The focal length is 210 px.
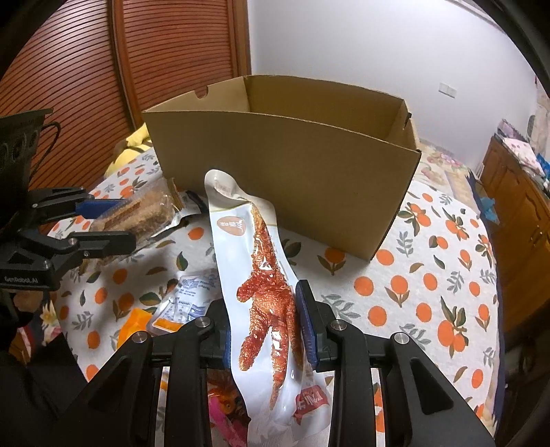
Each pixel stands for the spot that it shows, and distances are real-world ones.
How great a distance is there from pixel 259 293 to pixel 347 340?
0.165ft

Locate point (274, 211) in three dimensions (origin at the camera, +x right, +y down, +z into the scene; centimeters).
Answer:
(0.3, -1.2, 15.4)

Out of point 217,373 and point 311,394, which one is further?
point 217,373

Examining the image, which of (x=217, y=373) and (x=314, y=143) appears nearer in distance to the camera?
(x=217, y=373)

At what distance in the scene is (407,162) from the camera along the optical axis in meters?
0.110

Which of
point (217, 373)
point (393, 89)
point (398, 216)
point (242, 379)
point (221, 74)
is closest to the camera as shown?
point (242, 379)

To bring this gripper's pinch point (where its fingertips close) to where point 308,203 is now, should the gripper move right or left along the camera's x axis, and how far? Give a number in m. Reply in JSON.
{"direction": "right", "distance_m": 0.033}

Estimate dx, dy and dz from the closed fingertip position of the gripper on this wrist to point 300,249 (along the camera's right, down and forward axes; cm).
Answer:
(3.0, -1.4, 8.1)

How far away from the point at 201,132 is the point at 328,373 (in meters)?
0.239

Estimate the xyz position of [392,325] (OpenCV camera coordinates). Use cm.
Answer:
(10.8, 8.5, 14.9)

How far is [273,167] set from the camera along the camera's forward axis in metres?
0.175

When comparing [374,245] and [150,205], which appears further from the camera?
[374,245]

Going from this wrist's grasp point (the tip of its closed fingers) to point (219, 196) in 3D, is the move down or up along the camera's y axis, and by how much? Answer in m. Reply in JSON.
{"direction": "up", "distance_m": 0.057}

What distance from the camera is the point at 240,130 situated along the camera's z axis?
16.1 cm

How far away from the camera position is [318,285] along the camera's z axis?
0.182 metres

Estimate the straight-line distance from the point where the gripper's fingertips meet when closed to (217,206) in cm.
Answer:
6.2

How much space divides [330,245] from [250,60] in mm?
2353

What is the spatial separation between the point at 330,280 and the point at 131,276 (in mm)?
207

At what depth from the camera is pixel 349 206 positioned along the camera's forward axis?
0.163 metres

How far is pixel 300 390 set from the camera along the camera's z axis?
0.084 m

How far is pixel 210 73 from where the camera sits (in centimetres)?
88.7

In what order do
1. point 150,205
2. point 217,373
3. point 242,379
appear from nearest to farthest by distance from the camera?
point 242,379 → point 217,373 → point 150,205

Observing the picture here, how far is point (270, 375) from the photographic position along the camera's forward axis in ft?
0.260

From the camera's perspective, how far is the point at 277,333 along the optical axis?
9.2cm

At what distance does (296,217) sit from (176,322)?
0.145 meters

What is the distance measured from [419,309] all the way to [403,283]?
0.033 metres

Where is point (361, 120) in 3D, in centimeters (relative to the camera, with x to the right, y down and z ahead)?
(15.5, -17.9, 29.9)
